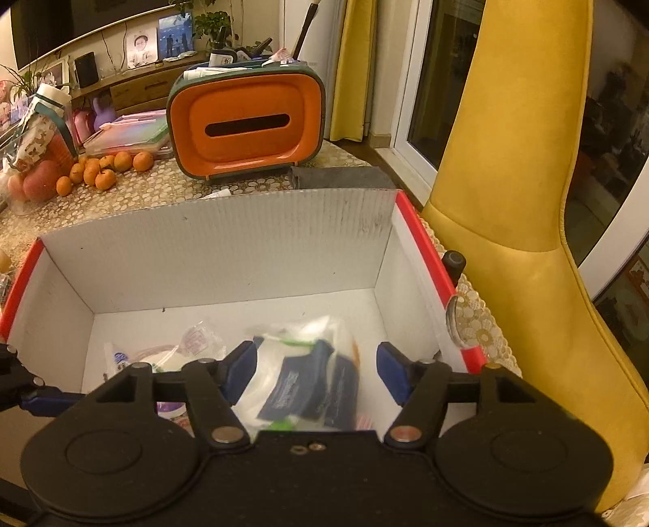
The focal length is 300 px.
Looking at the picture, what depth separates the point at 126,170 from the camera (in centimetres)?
41.2

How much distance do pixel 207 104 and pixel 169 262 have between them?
7.84 inches

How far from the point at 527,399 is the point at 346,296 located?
0.675 ft

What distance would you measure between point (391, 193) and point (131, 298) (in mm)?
229

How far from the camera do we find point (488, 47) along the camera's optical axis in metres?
0.213

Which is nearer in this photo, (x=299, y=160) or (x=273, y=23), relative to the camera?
(x=299, y=160)

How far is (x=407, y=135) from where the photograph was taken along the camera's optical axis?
4.311 feet

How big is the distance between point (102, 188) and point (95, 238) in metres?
0.285

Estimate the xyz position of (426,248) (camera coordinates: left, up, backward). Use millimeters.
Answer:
(-61, 16, -164)

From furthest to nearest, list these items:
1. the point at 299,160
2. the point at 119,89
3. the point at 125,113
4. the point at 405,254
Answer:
1. the point at 125,113
2. the point at 119,89
3. the point at 299,160
4. the point at 405,254

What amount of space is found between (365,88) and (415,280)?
1.404 meters

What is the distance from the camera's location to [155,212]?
174 mm

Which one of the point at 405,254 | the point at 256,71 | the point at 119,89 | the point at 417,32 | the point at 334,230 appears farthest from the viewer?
the point at 119,89

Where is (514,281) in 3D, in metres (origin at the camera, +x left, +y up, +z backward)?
(-0.226, -0.006, -0.295)

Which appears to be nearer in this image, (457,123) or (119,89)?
(457,123)

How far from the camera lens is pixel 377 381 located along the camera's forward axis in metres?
0.220

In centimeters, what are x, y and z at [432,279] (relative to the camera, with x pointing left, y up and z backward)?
(-6.1, -0.1, -15.5)

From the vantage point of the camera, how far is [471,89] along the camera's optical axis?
0.263 m

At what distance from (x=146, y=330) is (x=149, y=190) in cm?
23.8

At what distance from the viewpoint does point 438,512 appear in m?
0.033

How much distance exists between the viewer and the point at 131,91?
1.104 meters

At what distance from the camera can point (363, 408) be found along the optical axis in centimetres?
20.6
